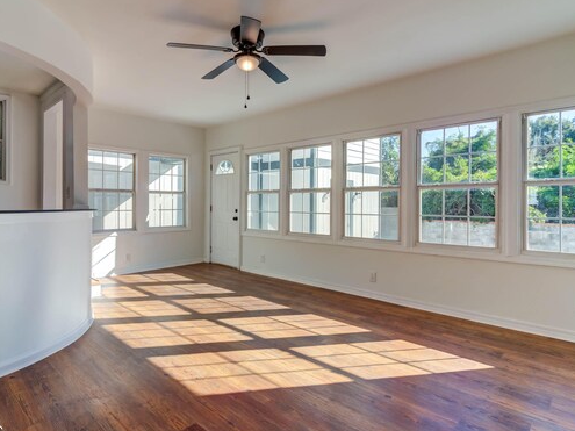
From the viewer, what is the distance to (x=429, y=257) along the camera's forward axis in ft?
13.7

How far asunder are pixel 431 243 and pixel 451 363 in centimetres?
163

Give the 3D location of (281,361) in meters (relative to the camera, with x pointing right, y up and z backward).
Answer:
(-0.05, -1.12, -2.81)

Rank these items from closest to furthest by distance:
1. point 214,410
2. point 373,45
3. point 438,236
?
point 214,410, point 373,45, point 438,236

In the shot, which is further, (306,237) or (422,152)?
(306,237)

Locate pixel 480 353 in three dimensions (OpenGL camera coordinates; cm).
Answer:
(156, -112, -302)

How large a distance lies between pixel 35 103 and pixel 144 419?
4.65 m

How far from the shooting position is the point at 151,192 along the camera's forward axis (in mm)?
6331

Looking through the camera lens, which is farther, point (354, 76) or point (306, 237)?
point (306, 237)

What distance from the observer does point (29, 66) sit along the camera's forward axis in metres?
3.78

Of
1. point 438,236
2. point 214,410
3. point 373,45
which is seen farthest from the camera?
point 438,236

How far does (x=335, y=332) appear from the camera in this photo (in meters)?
3.44

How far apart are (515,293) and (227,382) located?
9.43 ft

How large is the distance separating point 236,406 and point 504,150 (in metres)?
3.36

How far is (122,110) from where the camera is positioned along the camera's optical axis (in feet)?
18.6

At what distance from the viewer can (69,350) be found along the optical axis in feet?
9.54

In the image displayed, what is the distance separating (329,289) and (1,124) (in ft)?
16.0

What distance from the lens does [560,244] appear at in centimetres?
339

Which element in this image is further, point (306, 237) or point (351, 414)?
point (306, 237)

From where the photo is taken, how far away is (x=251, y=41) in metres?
2.84

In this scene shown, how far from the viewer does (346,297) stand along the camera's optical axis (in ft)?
15.4

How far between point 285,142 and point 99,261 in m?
3.48

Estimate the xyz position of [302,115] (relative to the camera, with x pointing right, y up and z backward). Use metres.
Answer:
(0.22, 1.52, -5.43)
